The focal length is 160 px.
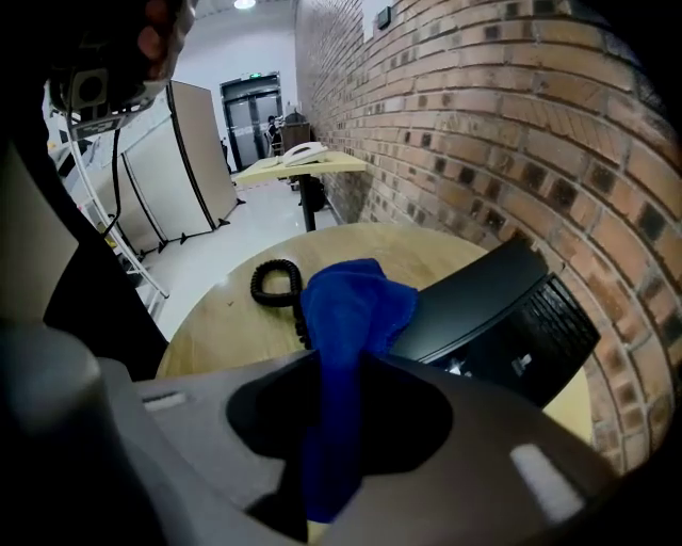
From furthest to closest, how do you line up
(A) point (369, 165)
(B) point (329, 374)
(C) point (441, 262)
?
1. (A) point (369, 165)
2. (C) point (441, 262)
3. (B) point (329, 374)

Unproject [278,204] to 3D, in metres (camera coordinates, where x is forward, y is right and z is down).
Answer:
(2.267, -0.975, -1.037)

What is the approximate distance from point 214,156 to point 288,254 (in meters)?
2.848

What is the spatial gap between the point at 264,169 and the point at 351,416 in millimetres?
923

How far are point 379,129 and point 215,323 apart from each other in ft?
2.862

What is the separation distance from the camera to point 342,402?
8.8 cm

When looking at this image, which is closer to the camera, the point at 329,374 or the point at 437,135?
the point at 329,374

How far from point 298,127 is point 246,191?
5.951ft

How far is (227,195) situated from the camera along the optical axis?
2.132m

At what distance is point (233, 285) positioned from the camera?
7.84 inches

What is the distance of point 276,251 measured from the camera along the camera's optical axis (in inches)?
9.80

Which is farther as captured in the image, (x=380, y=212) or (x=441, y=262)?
(x=380, y=212)

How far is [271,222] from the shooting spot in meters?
1.864

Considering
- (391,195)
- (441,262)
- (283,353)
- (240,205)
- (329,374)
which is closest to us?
(329,374)

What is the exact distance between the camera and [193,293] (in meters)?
1.088

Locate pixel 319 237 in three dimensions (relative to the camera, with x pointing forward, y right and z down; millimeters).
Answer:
(274, -40, -60)

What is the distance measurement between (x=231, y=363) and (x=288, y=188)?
3.287m

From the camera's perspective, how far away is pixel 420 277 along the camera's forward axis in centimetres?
20.9

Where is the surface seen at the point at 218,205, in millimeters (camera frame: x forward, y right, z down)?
(1902, -1789, -966)

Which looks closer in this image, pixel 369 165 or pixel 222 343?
pixel 222 343

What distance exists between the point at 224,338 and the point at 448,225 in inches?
21.60

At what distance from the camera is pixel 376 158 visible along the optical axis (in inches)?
26.50

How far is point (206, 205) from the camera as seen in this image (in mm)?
1613
